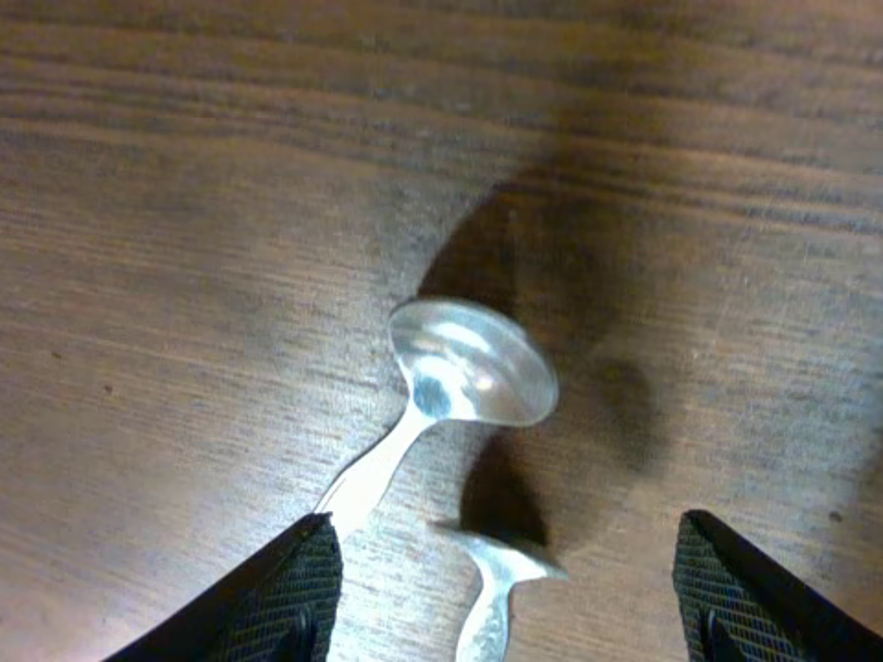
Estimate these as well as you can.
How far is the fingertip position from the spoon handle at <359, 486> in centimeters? 4.7
